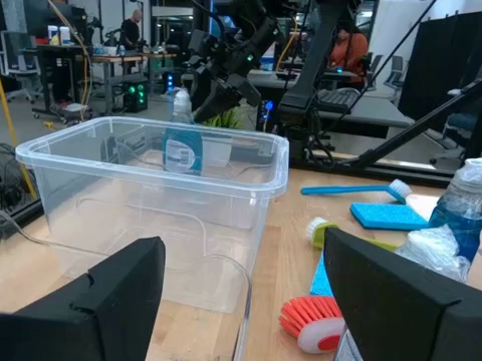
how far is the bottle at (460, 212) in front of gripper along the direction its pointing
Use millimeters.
Roughly 182 millimeters.
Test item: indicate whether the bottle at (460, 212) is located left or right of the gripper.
Right, judging by the image.
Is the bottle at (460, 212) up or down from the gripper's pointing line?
It's down.
